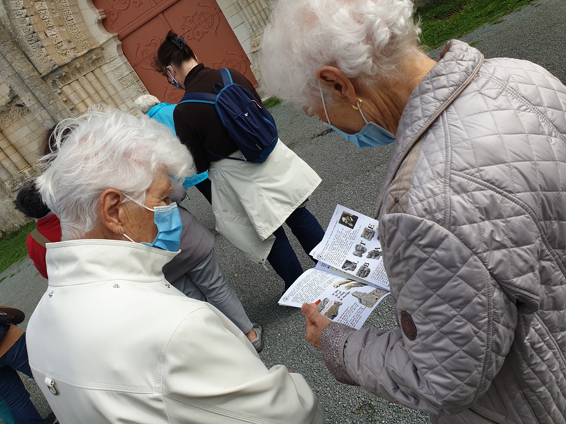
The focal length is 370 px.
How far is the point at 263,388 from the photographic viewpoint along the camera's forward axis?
1.21 meters

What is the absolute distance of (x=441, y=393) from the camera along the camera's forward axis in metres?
0.88

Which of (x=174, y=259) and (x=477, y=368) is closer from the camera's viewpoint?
(x=477, y=368)

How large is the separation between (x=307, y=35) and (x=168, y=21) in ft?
32.1

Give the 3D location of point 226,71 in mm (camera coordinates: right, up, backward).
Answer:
(-374, 924, -2430)

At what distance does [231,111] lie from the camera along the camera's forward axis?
222cm

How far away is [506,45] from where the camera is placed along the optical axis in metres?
5.64

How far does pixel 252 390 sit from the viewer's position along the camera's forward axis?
1176 millimetres

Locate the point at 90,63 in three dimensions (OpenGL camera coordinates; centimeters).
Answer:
(-503, 390, -968)

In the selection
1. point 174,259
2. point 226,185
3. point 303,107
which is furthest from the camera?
point 226,185

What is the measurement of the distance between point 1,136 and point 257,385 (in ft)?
40.0

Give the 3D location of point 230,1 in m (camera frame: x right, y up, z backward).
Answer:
(-1.28, 5.08, -8.93)

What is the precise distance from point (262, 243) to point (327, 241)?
3.41 feet

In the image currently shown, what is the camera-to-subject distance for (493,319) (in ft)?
2.63

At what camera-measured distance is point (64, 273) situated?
1236mm

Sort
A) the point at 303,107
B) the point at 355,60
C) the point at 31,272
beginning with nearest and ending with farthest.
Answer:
1. the point at 355,60
2. the point at 303,107
3. the point at 31,272

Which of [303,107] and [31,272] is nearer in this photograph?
[303,107]

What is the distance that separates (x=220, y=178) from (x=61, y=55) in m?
9.23

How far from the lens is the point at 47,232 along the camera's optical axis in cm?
229

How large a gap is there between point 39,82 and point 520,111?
36.6 ft

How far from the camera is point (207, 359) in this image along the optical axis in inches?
44.0

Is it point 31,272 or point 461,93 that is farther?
point 31,272

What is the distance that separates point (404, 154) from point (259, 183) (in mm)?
1611
